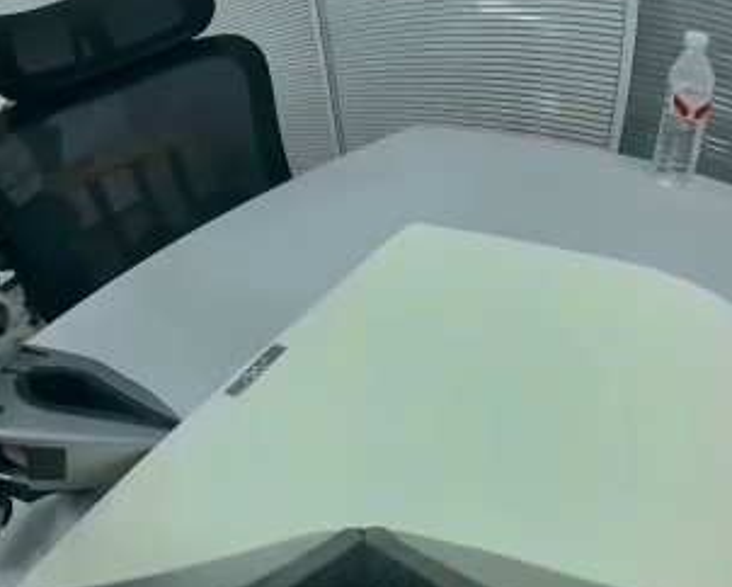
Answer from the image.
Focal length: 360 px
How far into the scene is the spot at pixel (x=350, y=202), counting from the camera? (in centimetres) 46.5
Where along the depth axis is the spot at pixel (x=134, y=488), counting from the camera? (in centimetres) 13.1
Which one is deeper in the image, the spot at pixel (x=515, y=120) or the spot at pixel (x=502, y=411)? spot at pixel (x=515, y=120)
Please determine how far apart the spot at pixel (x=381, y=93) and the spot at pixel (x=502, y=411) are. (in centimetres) 132.6
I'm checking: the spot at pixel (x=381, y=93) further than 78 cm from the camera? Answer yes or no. Yes
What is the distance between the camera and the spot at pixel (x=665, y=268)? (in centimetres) 29.6
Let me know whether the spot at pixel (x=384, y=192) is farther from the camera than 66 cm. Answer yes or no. No
